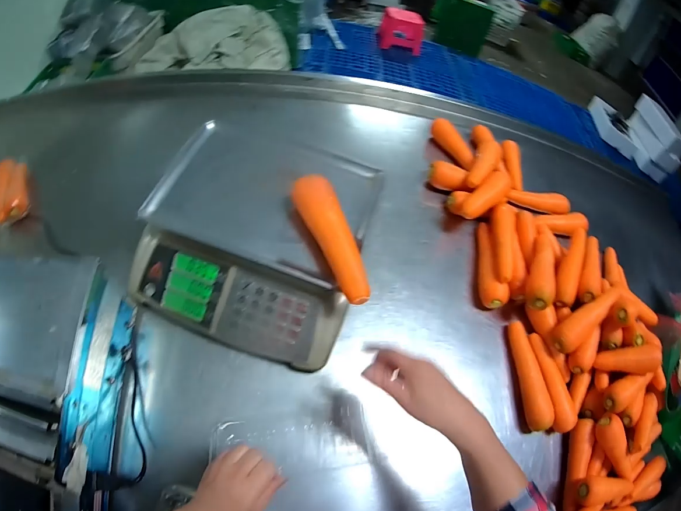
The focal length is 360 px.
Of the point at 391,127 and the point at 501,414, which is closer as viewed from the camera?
the point at 501,414

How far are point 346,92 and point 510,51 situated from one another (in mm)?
2445

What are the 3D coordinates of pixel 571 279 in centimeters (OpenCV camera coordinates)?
(44.7, 3.3, 58.6)

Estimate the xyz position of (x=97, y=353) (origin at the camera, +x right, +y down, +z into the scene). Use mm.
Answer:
(-300, 118, 360)

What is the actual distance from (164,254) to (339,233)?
266mm

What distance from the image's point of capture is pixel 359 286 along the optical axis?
0.442 metres

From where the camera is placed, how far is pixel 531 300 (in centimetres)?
58.5

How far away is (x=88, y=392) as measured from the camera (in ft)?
1.079

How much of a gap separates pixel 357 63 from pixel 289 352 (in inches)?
82.85

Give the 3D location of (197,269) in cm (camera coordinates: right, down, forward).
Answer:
(-20.8, 1.8, 49.8)

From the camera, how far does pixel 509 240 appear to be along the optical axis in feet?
2.062

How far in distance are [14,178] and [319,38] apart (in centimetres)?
214.2

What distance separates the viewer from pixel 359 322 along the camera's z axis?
56.9cm

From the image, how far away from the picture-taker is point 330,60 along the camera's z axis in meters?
2.032

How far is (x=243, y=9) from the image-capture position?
1392mm

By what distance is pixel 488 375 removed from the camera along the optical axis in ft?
1.821

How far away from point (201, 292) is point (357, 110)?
600 millimetres

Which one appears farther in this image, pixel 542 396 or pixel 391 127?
pixel 391 127

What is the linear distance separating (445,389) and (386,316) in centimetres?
25.0

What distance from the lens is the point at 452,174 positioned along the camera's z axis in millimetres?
705
